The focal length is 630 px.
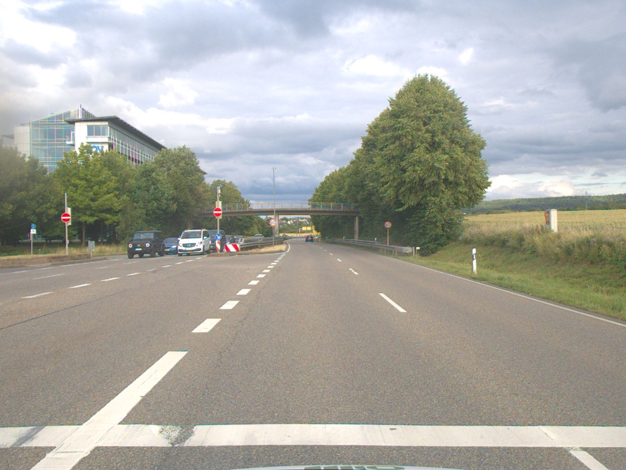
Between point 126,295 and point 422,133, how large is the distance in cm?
3405

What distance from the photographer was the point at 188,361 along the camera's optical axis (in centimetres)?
758

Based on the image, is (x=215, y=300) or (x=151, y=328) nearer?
(x=151, y=328)

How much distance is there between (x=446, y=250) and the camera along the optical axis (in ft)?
148

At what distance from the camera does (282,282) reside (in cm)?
1998

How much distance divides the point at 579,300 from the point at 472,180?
3290cm

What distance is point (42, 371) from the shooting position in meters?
7.10

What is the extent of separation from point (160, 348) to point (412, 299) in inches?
321

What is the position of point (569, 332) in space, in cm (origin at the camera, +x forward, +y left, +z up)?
(1005, -410, -148)

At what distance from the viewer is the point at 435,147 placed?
49.2 metres

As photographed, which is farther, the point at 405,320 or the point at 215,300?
the point at 215,300

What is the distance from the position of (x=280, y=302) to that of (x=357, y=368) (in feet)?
23.1

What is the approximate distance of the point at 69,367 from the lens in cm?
729

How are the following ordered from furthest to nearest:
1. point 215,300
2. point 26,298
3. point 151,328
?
1. point 26,298
2. point 215,300
3. point 151,328

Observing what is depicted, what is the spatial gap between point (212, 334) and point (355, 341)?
88.8 inches

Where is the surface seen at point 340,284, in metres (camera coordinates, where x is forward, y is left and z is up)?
(19.33, -0.83, -1.43)

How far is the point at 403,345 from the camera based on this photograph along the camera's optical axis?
879cm

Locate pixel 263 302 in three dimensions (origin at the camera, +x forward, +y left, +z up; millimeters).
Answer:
(14183, 1107, -1434)

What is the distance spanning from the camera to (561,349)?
27.9 feet

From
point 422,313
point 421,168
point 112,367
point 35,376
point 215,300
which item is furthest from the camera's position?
point 421,168

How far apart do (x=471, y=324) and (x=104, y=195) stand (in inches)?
2900

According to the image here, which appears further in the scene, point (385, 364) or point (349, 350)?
point (349, 350)

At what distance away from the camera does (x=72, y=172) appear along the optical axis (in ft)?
252
